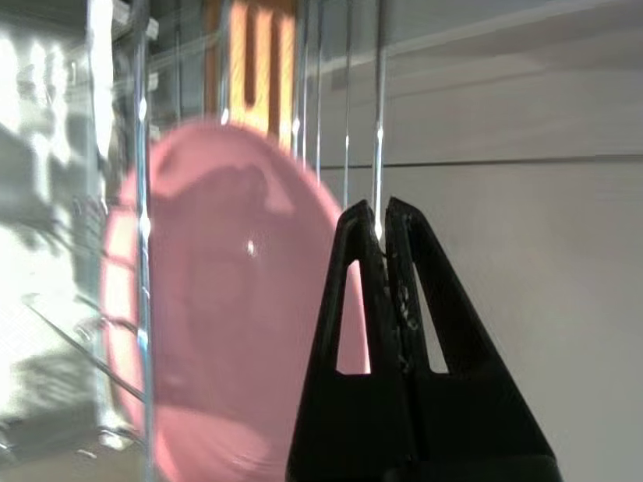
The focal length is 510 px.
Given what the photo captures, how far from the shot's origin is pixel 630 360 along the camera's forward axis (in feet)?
1.098

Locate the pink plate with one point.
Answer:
(221, 307)

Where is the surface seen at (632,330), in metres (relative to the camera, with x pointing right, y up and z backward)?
(0.212, -0.061, -0.333)

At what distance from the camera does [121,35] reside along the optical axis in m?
0.346

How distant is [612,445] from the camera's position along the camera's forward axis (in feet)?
1.126

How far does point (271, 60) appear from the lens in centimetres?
33.0

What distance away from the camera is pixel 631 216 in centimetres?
33.1

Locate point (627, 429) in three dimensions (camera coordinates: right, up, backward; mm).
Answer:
(211, -131, -337)

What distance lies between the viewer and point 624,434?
338mm

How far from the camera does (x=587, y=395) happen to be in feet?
1.165

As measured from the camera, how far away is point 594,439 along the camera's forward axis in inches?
13.86
